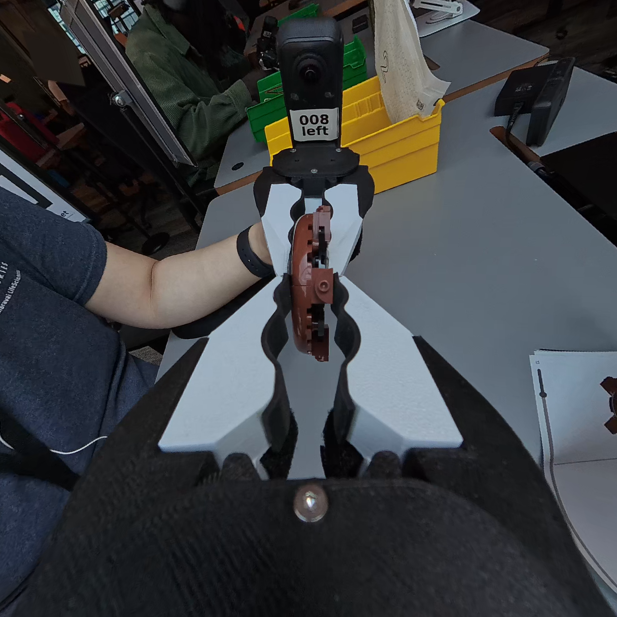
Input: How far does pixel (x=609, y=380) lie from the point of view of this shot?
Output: Approximately 22 cm
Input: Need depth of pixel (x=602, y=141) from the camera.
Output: Approximately 36 cm
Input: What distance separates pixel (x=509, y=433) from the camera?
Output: Approximately 6 cm
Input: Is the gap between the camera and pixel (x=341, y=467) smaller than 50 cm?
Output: Yes
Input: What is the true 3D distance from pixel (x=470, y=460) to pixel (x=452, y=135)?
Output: Approximately 60 cm
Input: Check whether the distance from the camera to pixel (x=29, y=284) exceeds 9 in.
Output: Yes
